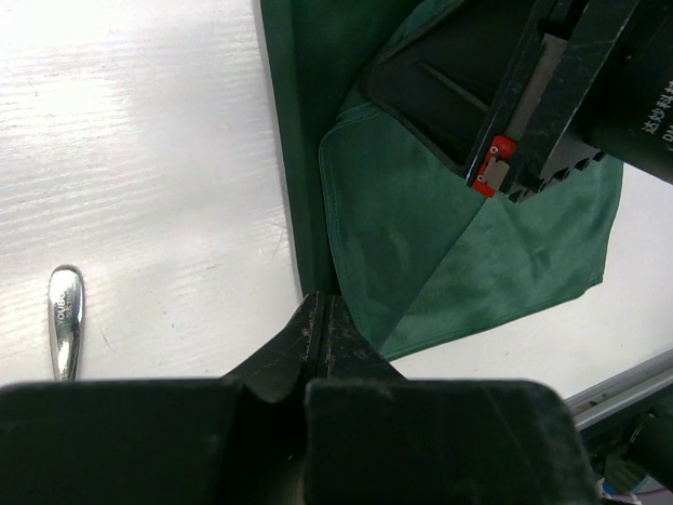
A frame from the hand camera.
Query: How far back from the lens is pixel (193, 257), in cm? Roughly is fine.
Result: 22 centimeters
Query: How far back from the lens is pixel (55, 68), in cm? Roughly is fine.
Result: 18 centimeters
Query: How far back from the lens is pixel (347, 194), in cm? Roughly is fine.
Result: 24 centimeters
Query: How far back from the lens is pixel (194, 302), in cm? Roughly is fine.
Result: 23 centimeters
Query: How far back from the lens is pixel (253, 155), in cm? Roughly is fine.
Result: 22 centimeters
